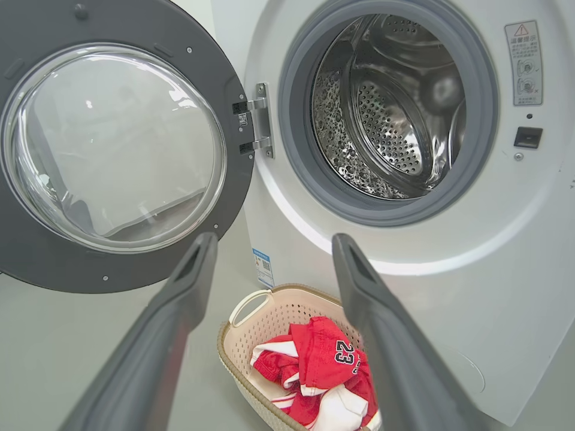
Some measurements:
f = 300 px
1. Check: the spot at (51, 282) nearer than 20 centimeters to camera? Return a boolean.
false
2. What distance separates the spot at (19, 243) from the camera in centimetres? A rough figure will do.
approximately 35 centimeters
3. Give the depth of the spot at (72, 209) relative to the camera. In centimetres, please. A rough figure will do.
approximately 37 centimeters
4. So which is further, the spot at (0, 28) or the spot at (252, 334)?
the spot at (252, 334)
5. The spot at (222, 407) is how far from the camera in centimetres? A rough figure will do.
approximately 54 centimeters
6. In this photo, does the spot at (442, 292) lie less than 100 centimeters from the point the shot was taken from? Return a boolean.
true
